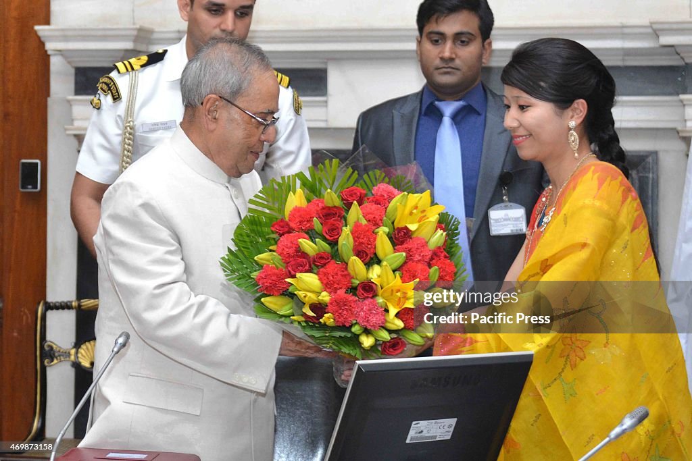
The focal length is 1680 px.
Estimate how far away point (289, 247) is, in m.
3.11
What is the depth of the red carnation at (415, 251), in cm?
311.2
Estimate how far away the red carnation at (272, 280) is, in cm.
310.5
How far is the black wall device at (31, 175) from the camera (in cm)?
450.5
